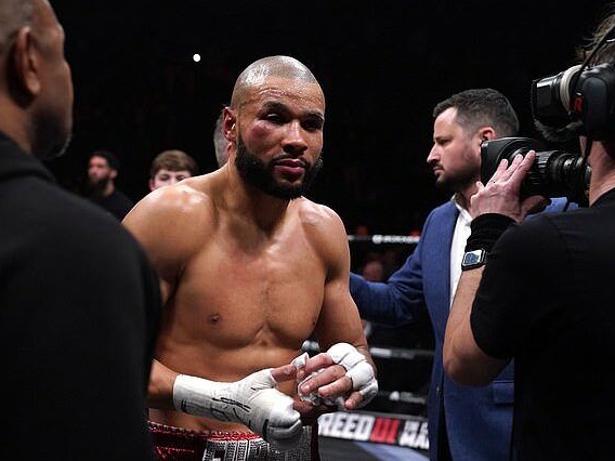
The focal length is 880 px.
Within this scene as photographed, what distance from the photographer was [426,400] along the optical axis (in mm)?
3648

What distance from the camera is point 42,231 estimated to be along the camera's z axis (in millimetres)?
592

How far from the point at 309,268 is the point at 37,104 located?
3.40ft

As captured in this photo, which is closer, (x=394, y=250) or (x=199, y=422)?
(x=199, y=422)

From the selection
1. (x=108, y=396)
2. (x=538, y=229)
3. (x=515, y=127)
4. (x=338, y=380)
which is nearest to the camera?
(x=108, y=396)

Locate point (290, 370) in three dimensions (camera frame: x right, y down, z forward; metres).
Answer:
(-0.03, 0.22, 1.38)

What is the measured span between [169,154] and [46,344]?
3138mm

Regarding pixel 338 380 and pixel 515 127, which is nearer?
pixel 338 380

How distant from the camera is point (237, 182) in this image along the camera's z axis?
5.50ft

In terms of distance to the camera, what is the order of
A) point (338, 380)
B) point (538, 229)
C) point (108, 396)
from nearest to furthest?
point (108, 396) → point (538, 229) → point (338, 380)

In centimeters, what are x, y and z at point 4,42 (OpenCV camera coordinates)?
(-23, -15, 68)

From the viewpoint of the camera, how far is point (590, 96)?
3.41 feet

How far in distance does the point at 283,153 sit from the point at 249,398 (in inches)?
18.5

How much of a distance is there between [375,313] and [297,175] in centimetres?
95

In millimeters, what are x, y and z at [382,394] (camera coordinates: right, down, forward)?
(316, 688, 3691)

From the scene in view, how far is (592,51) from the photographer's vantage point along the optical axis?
3.57 ft

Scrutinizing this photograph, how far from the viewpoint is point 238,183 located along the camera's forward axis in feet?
5.50

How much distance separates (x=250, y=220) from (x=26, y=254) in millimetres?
1108

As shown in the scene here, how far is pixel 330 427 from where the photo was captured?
410cm

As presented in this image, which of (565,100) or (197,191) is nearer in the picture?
(565,100)

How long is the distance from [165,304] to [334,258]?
0.36m

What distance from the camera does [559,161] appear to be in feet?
4.03

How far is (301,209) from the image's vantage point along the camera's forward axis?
5.89ft
